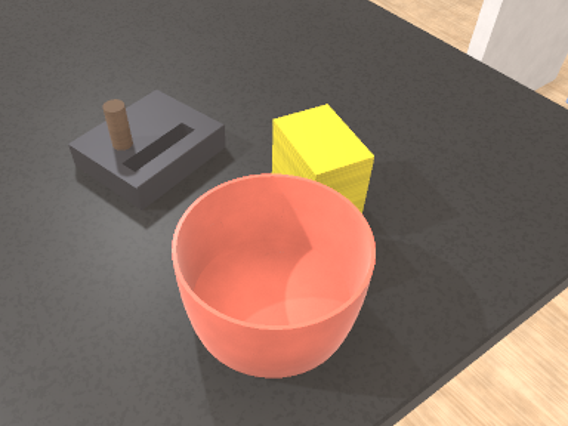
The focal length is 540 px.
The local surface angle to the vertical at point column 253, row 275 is 90°.
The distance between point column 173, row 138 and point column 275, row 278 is 160mm.
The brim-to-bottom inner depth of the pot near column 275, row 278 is 55mm.
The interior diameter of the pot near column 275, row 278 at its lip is 108mm.
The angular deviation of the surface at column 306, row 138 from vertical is 90°.
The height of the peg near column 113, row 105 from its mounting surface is 35mm.
